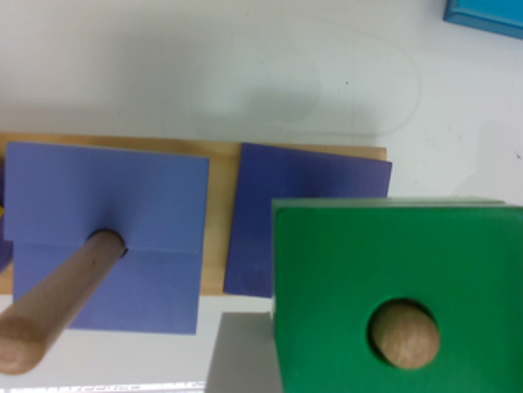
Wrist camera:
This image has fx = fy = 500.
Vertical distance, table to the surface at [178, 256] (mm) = 81
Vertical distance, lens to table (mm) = 287
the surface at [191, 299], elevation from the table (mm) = 76
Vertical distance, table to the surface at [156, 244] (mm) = 87
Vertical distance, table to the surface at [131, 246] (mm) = 87
